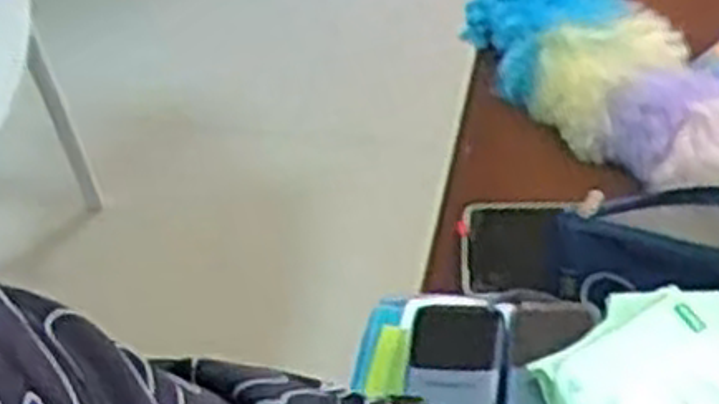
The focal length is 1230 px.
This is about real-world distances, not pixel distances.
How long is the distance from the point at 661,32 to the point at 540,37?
9.0cm

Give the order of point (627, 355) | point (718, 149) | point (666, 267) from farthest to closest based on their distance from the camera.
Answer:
point (718, 149) > point (666, 267) > point (627, 355)

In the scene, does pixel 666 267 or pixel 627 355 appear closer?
pixel 627 355

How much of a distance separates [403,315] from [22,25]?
4.868ft

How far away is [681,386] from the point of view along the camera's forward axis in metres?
0.609

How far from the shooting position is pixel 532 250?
0.800 m

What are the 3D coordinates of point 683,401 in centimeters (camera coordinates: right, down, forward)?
(16.2, 10.0, 60.7)

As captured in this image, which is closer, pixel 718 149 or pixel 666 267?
pixel 666 267

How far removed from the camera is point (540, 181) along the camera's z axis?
36.87 inches

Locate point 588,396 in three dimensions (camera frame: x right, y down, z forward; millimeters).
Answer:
(118, 100, 625)

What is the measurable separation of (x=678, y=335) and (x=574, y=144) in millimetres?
276

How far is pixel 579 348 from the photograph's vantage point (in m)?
0.652

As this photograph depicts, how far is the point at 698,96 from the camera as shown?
2.757 ft

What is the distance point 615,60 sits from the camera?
0.883 metres

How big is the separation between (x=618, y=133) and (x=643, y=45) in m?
0.086

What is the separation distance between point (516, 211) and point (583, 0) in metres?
0.191

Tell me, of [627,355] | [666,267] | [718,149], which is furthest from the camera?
[718,149]

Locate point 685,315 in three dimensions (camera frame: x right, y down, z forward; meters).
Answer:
(0.172, 0.060, 0.641)

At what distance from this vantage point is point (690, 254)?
0.717 meters

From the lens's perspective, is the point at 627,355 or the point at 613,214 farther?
the point at 613,214

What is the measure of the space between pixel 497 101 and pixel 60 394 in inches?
28.35

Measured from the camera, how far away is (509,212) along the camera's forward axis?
0.859 m

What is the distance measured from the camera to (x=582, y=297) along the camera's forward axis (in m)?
0.709
